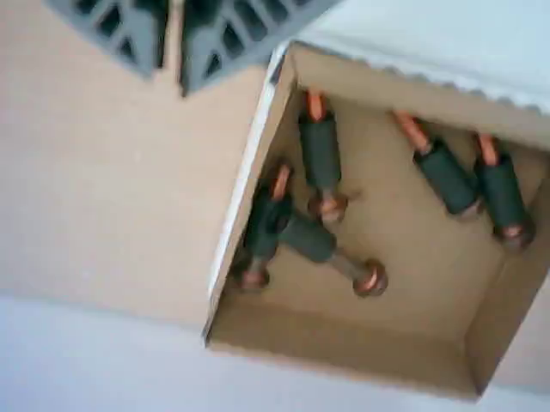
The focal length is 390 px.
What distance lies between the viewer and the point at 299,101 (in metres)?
0.256

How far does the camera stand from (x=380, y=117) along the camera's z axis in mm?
266

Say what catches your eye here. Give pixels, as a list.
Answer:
- cardboard box [249, 184]
- wooden table [103, 188]

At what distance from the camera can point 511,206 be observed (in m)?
0.266

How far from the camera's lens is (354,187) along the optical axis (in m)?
0.287

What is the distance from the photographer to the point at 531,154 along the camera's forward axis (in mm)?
270

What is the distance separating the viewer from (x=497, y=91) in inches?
10.45

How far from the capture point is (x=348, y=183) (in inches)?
11.26

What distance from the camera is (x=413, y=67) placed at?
0.248 metres
